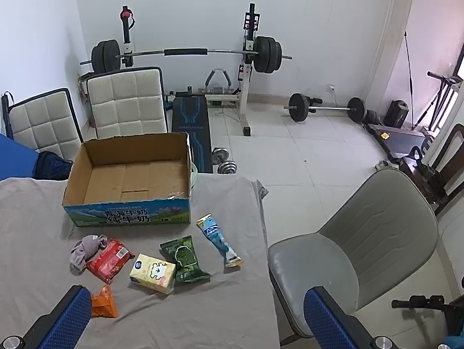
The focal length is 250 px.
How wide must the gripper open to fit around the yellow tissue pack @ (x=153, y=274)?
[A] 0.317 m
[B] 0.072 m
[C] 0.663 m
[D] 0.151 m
[B] 0.072 m
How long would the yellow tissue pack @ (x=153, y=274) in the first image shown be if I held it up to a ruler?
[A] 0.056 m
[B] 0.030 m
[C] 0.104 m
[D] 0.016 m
[C] 0.104 m
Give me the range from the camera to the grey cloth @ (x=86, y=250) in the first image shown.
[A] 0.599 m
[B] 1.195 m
[A] 0.599 m
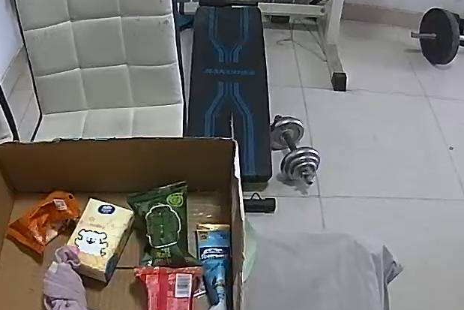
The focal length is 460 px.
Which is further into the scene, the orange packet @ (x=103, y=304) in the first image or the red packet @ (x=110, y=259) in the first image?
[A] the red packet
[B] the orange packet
[A] the red packet
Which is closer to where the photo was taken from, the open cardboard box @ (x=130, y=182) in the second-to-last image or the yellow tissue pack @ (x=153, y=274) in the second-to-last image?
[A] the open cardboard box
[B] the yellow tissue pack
[B] the yellow tissue pack
